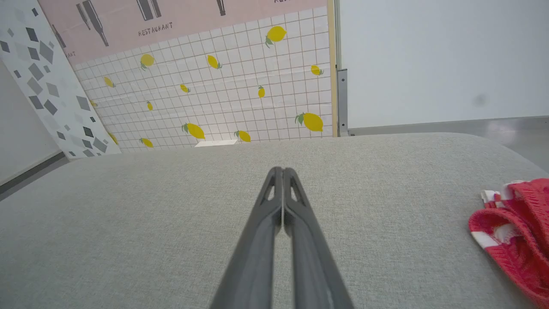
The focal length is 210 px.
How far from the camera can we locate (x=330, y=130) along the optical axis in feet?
2.701

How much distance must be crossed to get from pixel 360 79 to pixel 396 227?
704 mm

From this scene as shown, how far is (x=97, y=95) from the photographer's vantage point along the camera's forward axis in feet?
3.275

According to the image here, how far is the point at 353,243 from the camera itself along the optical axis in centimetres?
20.5

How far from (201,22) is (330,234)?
81.0cm

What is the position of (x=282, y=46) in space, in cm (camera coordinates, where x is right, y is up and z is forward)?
(2.9, 35.9, 71.5)

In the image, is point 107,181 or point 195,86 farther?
point 195,86

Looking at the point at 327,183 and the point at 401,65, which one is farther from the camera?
the point at 401,65

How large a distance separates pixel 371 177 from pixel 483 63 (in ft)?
2.615

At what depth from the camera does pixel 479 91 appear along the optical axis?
0.741 meters

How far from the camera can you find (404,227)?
0.697 feet

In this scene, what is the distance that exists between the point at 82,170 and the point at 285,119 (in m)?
0.641

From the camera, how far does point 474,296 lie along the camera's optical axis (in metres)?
0.153

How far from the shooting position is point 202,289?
0.189 m

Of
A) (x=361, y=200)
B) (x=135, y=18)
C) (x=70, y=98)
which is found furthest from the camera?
(x=70, y=98)

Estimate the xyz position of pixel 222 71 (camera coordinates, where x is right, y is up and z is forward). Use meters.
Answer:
(-0.194, 0.312, 0.808)

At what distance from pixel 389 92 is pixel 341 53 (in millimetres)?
240

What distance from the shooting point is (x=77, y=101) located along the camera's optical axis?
1039 millimetres

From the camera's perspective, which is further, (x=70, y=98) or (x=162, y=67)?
(x=70, y=98)

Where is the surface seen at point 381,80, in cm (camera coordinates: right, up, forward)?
(40.0, 27.0, 78.1)

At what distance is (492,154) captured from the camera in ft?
0.975

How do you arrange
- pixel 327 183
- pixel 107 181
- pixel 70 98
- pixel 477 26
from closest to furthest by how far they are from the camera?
pixel 327 183 < pixel 107 181 < pixel 477 26 < pixel 70 98

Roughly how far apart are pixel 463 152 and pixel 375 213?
0.657 feet
